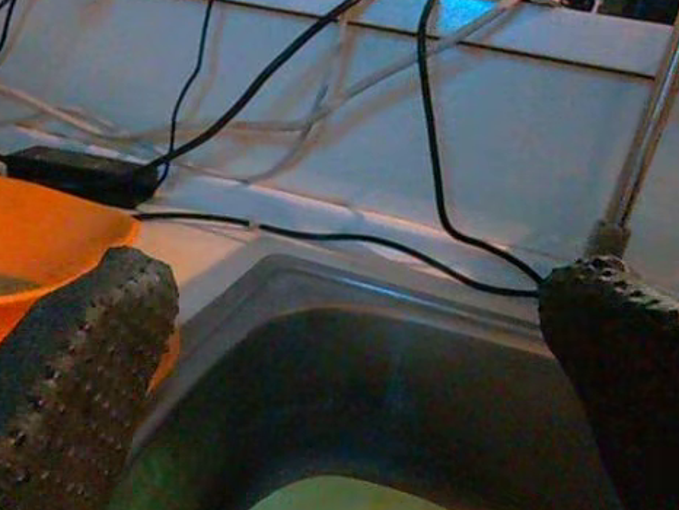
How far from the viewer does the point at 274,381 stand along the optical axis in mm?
430

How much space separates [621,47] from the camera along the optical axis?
44.3cm

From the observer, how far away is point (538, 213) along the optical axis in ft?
1.656

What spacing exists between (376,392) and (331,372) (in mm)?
44

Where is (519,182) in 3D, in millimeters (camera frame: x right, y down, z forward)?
(152, -62, 499)

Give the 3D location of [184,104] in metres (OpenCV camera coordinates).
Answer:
(-0.149, -0.145, 0.548)

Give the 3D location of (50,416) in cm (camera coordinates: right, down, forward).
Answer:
(-3.0, 1.7, 6.1)

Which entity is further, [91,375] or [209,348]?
[209,348]

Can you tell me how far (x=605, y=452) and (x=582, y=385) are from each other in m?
0.010

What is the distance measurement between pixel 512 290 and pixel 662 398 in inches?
18.01

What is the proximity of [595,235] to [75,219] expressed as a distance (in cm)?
37.1

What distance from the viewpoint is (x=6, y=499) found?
0.055 metres

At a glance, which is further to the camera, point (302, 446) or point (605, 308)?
point (302, 446)

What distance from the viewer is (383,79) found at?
1.488 ft

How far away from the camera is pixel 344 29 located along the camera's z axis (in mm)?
482

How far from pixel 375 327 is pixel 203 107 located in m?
0.264

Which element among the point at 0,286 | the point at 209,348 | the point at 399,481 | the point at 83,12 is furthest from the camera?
the point at 83,12

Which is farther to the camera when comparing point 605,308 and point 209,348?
point 209,348

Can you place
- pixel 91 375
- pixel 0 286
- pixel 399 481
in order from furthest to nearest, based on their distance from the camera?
pixel 399 481 → pixel 0 286 → pixel 91 375

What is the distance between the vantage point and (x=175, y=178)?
1.898 ft

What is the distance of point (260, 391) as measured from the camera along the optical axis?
0.416 meters

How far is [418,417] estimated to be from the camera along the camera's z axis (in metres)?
0.487

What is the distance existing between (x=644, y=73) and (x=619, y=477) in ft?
1.447
